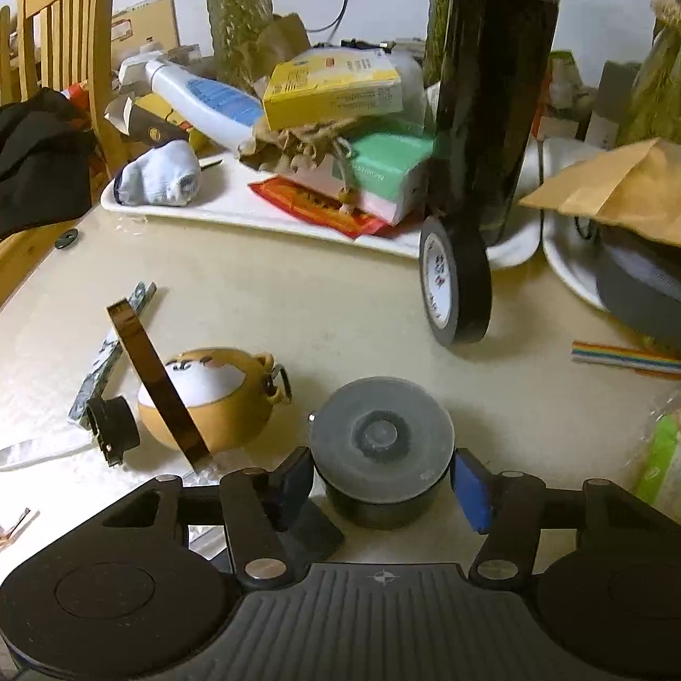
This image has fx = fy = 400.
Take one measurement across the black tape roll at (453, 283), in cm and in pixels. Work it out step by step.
True span ≈ 6.4 cm
Edges: (449, 218), (462, 343)
Span in pixels = √((462 - 449)² + (343 - 218)²) = 126 px
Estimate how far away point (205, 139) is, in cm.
35.9
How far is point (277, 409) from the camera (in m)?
0.208
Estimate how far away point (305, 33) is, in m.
0.355
